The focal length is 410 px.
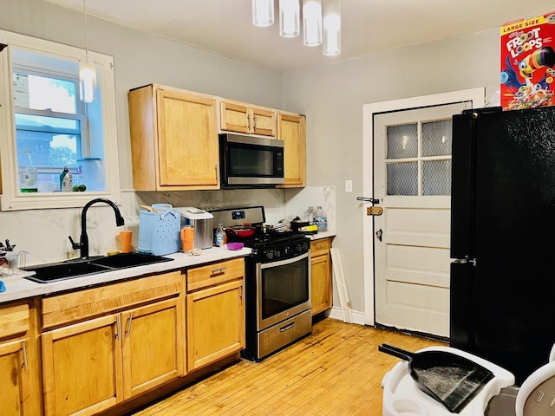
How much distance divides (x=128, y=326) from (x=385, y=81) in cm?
290

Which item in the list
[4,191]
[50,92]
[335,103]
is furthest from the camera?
[335,103]

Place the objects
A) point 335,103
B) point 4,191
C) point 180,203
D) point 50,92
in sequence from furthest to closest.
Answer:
point 335,103
point 180,203
point 50,92
point 4,191

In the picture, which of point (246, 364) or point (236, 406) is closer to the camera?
point (236, 406)

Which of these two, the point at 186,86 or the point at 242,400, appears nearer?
the point at 242,400

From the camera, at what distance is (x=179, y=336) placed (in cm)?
263

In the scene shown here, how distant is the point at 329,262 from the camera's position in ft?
13.3

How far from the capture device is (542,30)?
59.6 inches

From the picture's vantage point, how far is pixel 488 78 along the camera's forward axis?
3.15 meters

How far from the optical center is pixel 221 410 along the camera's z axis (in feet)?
8.16

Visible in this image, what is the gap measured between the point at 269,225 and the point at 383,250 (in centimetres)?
108

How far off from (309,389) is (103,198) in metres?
1.90

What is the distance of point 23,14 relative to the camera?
2.46 meters

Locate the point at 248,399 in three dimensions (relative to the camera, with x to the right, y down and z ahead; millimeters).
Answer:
(-185, 1218, 2615)

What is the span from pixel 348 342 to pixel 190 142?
212cm

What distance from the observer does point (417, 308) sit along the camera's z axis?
11.8ft

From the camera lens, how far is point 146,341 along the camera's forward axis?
97.0 inches

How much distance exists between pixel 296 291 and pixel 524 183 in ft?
7.44

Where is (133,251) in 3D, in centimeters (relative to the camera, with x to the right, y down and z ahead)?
(-104, 32, 297)

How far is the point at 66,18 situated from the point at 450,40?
112 inches

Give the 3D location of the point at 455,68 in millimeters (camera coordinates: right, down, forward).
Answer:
(1436, -1129, 3309)

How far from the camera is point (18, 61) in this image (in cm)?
261

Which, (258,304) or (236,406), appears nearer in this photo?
(236,406)
